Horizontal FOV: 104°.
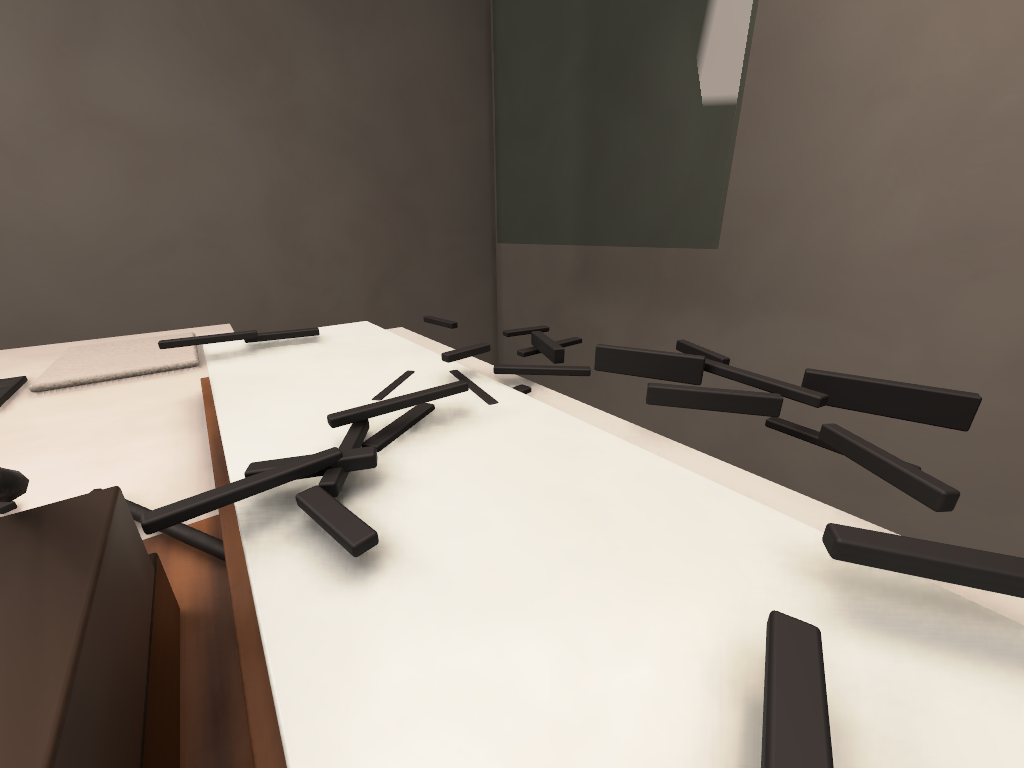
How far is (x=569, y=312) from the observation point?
198.9 centimetres

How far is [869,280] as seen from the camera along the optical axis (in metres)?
1.080

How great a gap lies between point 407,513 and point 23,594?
0.147 metres

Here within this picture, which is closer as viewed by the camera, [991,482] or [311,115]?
[991,482]

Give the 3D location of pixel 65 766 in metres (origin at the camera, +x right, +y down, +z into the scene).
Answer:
(-0.119, 0.102, 0.107)

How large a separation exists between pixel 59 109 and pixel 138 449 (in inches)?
60.81

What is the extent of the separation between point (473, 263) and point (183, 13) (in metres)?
1.399

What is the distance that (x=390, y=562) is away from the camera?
0.654 ft

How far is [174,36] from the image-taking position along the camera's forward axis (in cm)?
135.1

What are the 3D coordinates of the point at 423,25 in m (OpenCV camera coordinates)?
(-0.395, -1.598, 1.797)

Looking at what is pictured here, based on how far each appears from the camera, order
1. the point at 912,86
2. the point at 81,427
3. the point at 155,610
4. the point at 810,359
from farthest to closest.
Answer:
the point at 810,359 > the point at 912,86 > the point at 81,427 > the point at 155,610

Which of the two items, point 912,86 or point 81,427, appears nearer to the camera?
point 81,427

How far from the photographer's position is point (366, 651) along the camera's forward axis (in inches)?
6.19

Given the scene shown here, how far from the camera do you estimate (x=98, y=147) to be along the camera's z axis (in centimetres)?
131.6

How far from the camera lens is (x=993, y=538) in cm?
100.4

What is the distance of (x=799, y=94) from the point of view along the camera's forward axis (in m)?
1.109

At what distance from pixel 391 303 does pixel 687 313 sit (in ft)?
4.567

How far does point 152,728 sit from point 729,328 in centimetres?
156.2

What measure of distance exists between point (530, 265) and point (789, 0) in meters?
1.303

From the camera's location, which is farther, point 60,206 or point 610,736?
point 60,206

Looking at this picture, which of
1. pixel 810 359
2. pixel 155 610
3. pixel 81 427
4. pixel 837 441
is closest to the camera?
pixel 155 610

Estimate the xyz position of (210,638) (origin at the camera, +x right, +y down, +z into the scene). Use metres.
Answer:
(-0.187, 0.158, 0.250)

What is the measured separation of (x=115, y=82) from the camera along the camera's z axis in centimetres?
130.1
